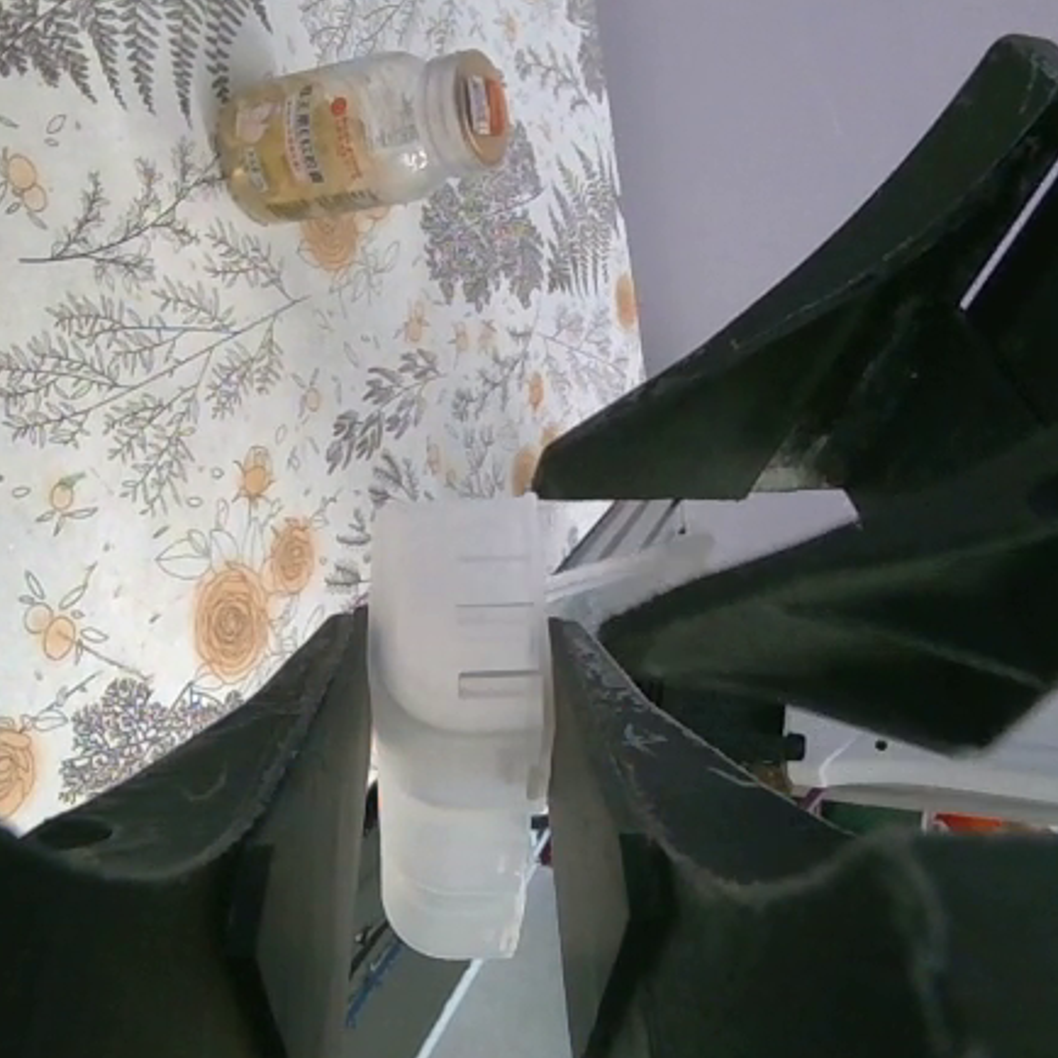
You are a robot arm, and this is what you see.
What's the grasp width for the container located at (x=354, y=135)? A rough figure will do.
~47 mm.

Estimate how far from the lens the container located at (x=354, y=135) is. A rough figure will do.
~348 mm.

Can you estimate how long the container located at (x=354, y=135) is? A rough figure will do.
~102 mm.

